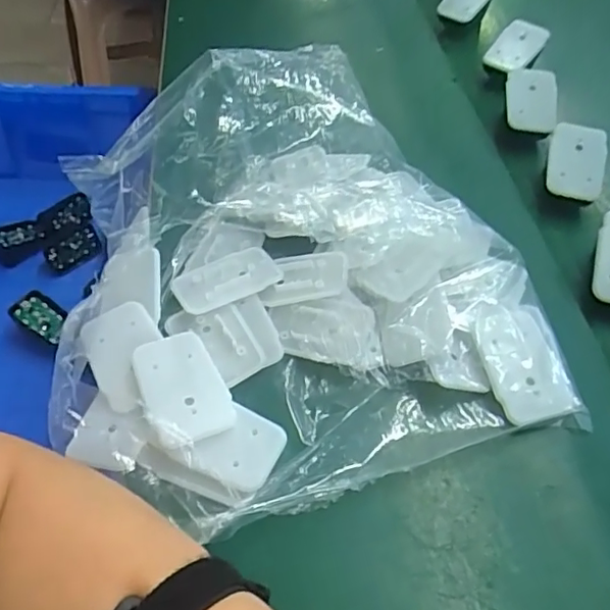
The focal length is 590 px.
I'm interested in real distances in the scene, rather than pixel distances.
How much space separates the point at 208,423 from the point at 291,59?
0.272 m

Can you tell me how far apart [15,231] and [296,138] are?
1.558 feet

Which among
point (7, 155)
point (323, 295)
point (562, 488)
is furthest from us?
point (7, 155)

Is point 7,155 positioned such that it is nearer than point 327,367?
No

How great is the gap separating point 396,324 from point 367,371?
33mm

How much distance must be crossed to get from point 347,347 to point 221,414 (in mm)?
86

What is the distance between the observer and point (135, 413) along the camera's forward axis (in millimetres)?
327

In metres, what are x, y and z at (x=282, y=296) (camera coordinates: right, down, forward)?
(-0.015, -0.006, 0.381)

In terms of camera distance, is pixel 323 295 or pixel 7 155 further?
pixel 7 155

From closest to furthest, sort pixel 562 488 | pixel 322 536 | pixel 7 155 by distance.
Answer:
pixel 322 536
pixel 562 488
pixel 7 155

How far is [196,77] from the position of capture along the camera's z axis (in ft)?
1.307

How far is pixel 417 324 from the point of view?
13.70 inches

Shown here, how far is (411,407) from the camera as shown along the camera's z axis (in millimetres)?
344

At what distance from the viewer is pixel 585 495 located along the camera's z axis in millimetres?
314

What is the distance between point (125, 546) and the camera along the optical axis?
23.6cm

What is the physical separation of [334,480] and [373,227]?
0.541 feet

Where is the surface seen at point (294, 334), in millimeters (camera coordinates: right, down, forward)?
(-7, 18, 366)

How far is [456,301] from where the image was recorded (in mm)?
351

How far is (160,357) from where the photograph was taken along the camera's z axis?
33.7 cm

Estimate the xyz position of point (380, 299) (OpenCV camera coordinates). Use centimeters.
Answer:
(4.7, -0.4, 36.8)

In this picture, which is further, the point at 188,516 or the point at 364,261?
the point at 364,261

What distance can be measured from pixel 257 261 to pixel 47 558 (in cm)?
22.1

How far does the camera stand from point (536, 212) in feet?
1.521
